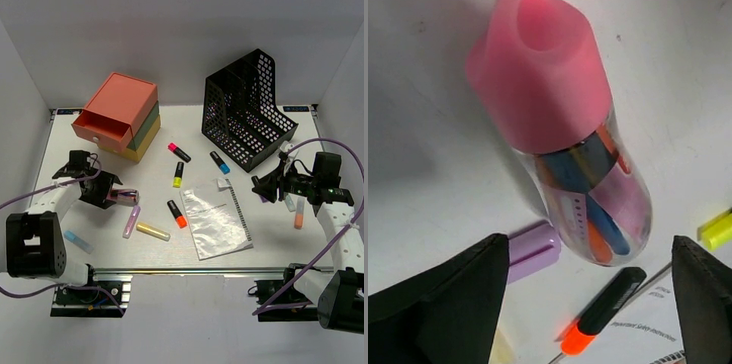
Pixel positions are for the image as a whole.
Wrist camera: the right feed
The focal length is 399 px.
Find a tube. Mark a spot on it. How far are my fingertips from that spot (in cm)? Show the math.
Where the fingertips would meet: pixel (589, 244), depth ~ 14.9 cm
Tube: pixel (561, 146), depth ~ 13.0 cm
Ahead = object depth - fingertip depth = 13.0 - 14.9 = -1.9 cm
Right of the fingertips ~ -0.8 cm
Down from the fingertips ~ -3.4 cm
Straight-line distance = sqrt(ahead**2 + right**2 + down**2) = sqrt((-1.9)**2 + (-0.8)**2 + (-3.4)**2) = 4.0 cm
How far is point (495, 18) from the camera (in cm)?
11.3
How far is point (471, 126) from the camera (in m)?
0.158
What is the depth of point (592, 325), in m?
0.336
